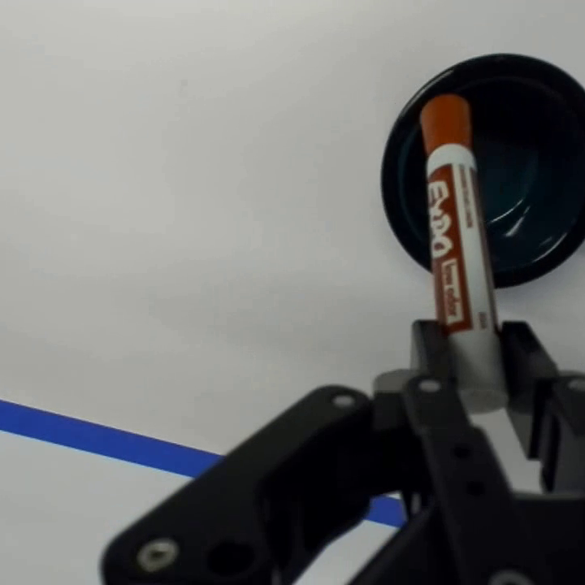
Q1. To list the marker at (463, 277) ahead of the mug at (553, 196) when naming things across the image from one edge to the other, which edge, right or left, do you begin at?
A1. Left

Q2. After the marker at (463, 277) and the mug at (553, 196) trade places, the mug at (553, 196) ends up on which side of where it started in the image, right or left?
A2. Left

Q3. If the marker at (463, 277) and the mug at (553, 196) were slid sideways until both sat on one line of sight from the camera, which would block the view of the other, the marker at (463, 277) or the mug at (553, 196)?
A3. The marker

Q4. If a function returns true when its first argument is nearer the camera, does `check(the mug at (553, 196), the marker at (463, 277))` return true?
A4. No

